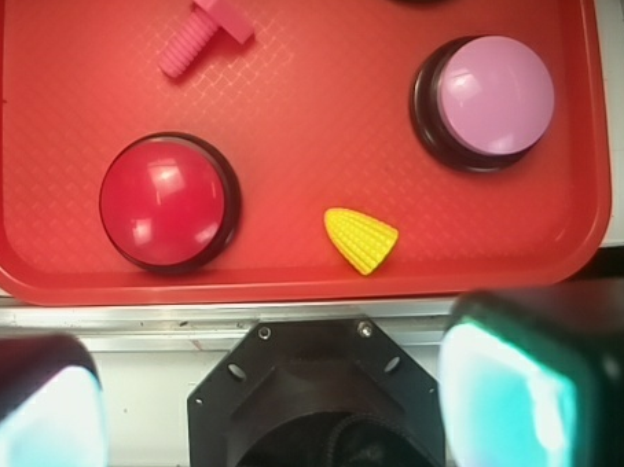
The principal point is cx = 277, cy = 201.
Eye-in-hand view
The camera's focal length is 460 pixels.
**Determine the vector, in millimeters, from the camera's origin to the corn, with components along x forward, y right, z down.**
271, 50, 23

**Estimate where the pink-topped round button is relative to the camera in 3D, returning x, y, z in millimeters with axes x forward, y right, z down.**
268, 129, -62

